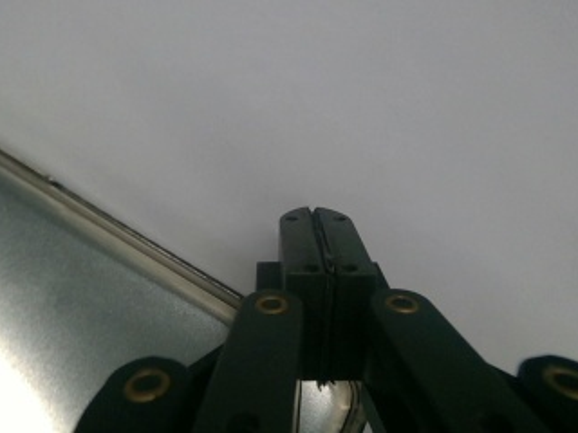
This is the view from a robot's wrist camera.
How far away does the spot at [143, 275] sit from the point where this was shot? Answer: The depth is 104mm.
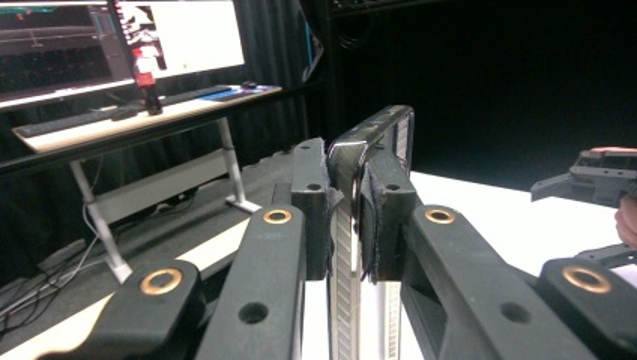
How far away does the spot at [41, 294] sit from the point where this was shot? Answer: The depth is 1511mm.
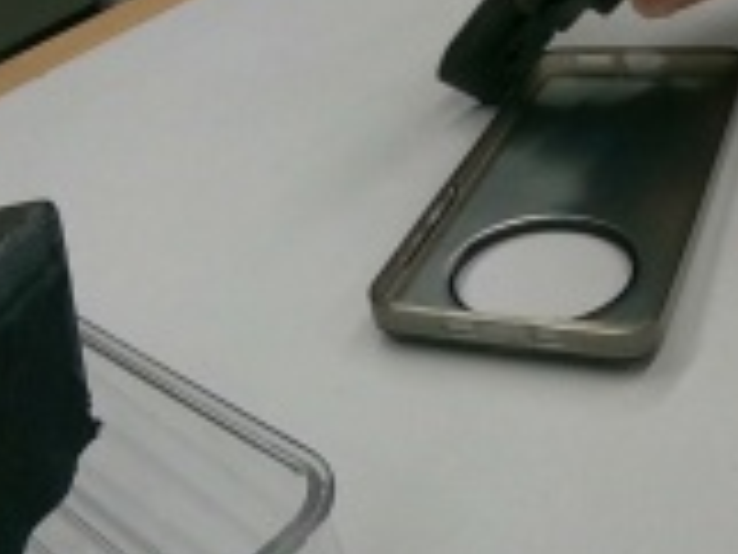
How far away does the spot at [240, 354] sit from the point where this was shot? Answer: The depth is 287mm.
